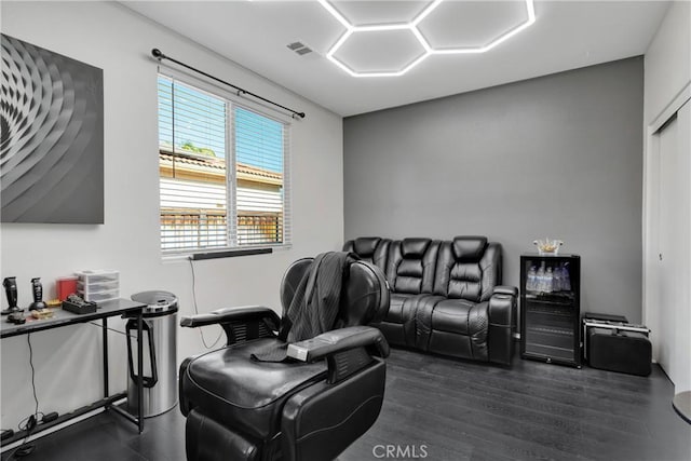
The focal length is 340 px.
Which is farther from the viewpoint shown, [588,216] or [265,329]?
[588,216]

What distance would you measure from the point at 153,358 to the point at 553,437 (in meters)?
2.53

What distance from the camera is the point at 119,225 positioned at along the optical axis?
242 cm

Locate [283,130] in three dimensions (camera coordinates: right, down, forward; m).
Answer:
(-0.72, -1.17, 3.96)

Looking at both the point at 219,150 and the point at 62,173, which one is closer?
the point at 62,173

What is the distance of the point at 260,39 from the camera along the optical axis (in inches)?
114

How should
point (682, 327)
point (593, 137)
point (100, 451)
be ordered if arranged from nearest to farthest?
point (100, 451) → point (682, 327) → point (593, 137)

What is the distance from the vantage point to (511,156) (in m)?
3.82

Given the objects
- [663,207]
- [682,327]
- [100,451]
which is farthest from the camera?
[663,207]

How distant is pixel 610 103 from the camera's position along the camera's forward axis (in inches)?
132

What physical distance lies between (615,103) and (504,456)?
338 centimetres

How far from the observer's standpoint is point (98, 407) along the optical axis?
2217 mm

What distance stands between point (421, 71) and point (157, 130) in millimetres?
2524

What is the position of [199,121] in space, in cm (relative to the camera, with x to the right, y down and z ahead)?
(-130, -97, 303)

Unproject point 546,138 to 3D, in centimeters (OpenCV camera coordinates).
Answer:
(214, -98, 363)

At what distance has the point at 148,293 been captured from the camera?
2.41m

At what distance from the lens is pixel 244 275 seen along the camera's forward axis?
3.41 meters

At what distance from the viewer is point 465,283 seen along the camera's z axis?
3.64 metres

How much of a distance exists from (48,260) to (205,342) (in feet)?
4.60

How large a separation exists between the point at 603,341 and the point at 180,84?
165 inches

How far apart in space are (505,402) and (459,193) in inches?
93.9

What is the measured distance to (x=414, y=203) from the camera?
4.42 metres
